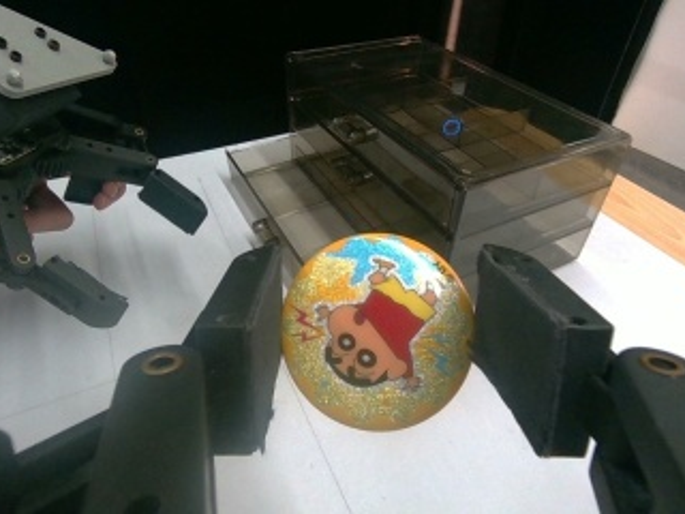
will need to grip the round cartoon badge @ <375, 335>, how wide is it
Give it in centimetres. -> That'd be about 3.6 cm.
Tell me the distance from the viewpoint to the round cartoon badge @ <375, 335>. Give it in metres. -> Depth: 0.084 m.
